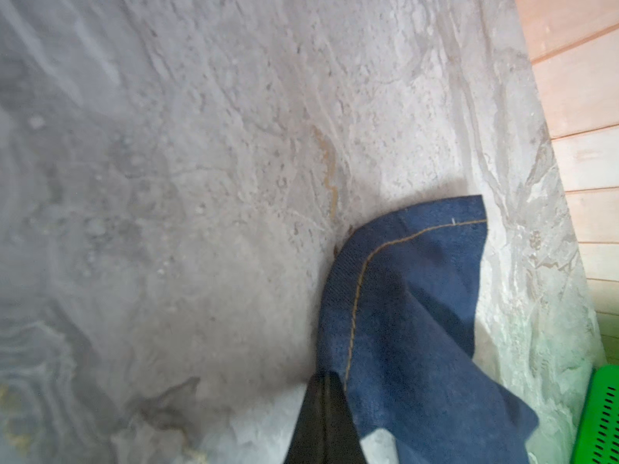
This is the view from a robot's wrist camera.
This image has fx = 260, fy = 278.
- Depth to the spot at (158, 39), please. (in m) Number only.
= 0.074
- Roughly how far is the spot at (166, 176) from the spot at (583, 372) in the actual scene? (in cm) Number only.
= 47.2
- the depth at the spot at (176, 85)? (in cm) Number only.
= 7.6
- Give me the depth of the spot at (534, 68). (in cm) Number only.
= 20.1
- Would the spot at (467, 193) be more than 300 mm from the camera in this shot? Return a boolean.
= false
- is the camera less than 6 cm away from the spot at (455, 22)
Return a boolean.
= false
